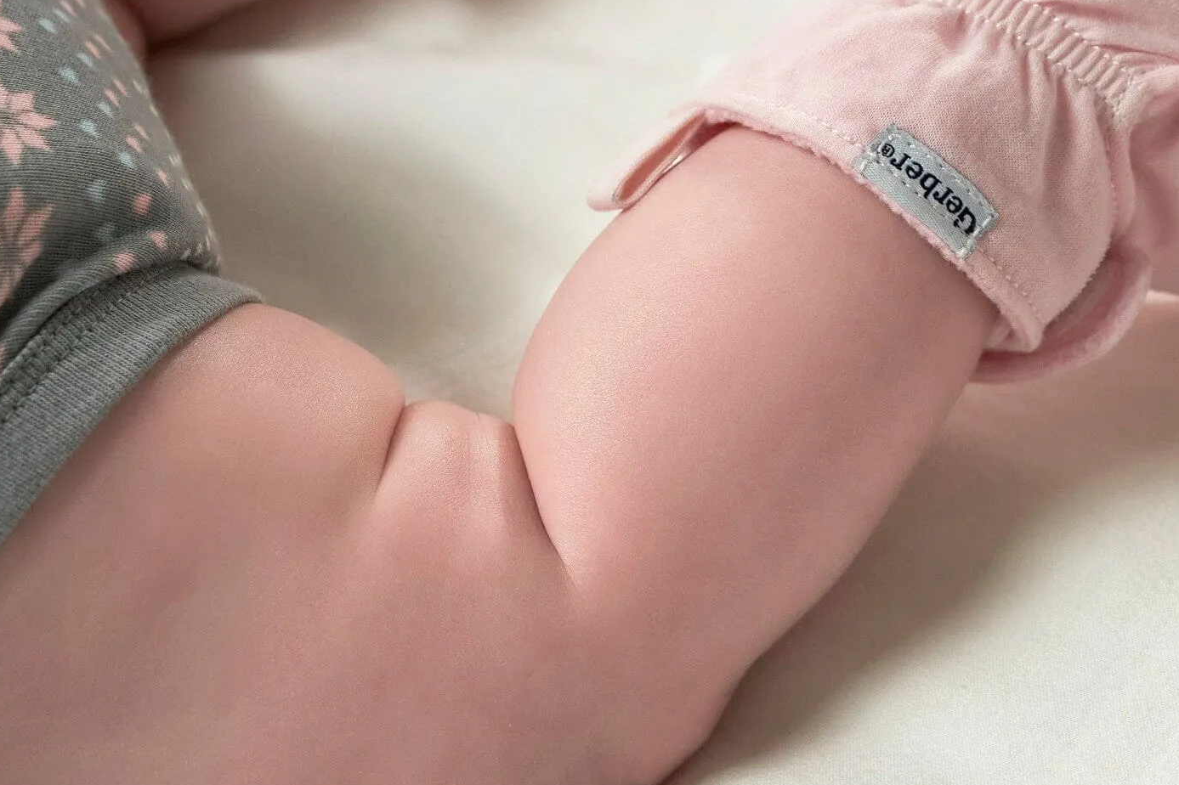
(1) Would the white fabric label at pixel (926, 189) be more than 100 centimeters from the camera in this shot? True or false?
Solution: false
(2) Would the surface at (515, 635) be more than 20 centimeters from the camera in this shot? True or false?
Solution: true
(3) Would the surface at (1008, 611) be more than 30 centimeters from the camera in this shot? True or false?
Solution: true
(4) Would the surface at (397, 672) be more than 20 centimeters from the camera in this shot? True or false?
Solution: true
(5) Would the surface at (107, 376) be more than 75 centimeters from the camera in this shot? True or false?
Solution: false
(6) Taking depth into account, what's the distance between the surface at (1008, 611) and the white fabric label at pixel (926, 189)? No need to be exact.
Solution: 7 centimeters
